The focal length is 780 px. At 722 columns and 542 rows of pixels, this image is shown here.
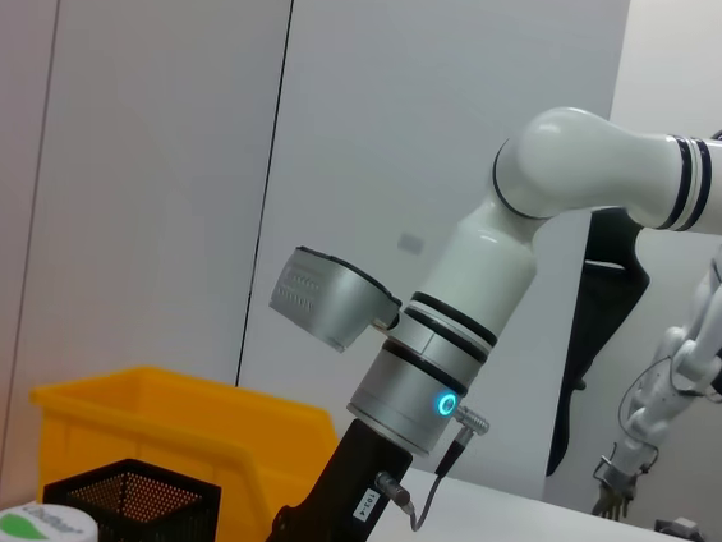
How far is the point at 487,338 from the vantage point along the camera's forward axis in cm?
47.6

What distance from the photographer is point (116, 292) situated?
723 mm

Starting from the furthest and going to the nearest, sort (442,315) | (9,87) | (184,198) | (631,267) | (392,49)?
(631,267) > (392,49) > (184,198) > (9,87) > (442,315)

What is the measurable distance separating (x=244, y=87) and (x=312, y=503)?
1.807 feet

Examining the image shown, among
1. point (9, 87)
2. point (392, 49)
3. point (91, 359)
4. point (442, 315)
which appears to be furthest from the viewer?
point (392, 49)

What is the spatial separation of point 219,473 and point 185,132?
400 millimetres

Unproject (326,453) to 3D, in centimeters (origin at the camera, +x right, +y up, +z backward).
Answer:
(-2.7, -14.5, -61.9)

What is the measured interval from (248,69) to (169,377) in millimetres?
390

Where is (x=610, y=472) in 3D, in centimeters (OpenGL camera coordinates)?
(64.1, -52.0, -203.0)

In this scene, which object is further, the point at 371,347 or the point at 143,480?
the point at 371,347

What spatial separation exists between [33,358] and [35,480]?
0.111 metres

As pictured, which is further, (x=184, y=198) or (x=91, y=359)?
(x=184, y=198)

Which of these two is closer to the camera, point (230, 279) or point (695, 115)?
point (230, 279)

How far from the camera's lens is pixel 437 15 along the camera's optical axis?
3.009 feet

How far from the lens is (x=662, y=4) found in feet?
7.694

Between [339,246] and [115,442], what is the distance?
0.474 m

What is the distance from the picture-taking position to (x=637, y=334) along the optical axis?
252.7cm

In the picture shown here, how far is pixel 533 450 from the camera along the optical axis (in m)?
0.914

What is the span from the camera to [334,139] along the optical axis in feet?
3.129

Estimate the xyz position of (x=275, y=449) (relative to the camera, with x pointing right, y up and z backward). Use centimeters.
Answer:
(-7.0, -14.5, -63.1)

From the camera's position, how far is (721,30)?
2313 mm

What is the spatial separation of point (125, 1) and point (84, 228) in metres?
0.195

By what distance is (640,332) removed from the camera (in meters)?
2.523
